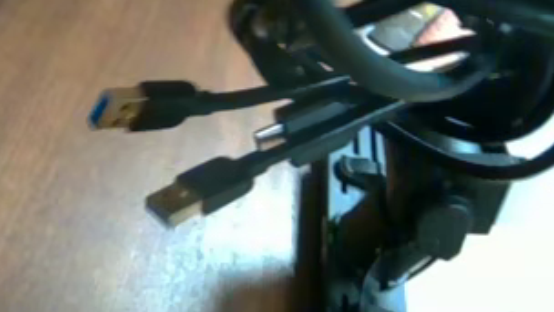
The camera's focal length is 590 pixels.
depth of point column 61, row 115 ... 0.45 meters
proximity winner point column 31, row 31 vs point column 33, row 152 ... point column 33, row 152
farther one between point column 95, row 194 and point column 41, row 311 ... point column 95, row 194
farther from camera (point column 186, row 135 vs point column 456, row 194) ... point column 186, row 135
